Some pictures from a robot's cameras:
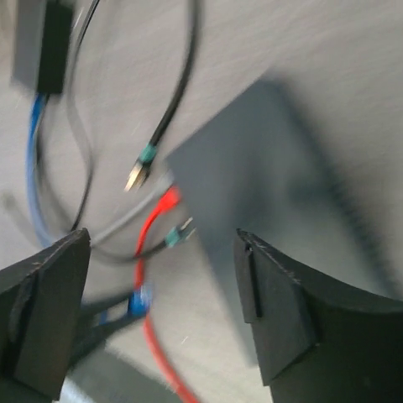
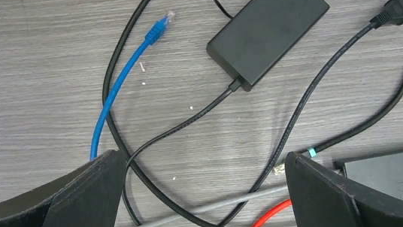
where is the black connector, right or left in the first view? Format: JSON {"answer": "left"}
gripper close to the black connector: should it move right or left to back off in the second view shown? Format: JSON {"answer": "left"}
